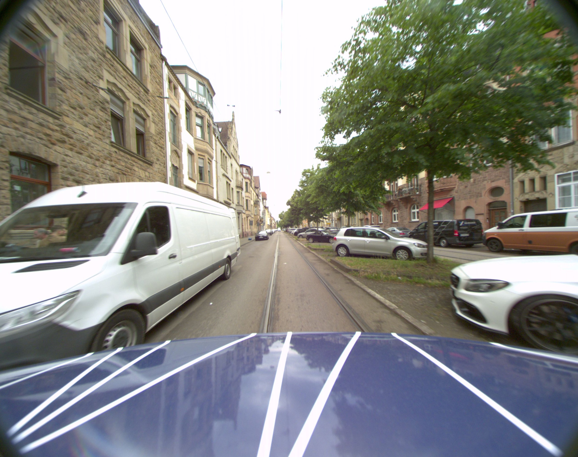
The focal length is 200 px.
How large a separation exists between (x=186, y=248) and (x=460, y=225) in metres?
15.0

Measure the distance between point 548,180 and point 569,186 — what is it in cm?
95

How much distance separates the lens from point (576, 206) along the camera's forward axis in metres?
10.6

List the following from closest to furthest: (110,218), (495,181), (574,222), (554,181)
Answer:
1. (110,218)
2. (574,222)
3. (554,181)
4. (495,181)

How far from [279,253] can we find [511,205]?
15.5 meters

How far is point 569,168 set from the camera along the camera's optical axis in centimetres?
1064

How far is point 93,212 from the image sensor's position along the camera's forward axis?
2.74 meters

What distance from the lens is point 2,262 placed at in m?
2.28

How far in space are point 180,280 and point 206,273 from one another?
1125 millimetres

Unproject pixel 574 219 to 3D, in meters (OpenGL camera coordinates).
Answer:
(10.66, 0.42, -7.61)

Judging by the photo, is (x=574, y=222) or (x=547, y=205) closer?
(x=574, y=222)

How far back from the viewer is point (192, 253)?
4.26 metres

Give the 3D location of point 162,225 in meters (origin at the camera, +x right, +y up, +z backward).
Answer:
(-2.17, 0.08, -3.45)

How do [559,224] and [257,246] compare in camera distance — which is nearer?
[559,224]

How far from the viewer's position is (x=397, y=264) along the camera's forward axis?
790 cm

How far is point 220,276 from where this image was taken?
19.4 ft

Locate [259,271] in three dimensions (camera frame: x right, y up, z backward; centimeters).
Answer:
(-125, -163, -815)

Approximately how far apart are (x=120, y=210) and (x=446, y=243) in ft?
53.1

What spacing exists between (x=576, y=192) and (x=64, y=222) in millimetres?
19679

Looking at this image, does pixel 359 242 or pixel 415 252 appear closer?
pixel 415 252

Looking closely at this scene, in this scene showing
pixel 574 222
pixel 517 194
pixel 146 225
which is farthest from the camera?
pixel 517 194

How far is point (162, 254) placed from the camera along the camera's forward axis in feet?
10.9

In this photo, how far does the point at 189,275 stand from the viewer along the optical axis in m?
4.06
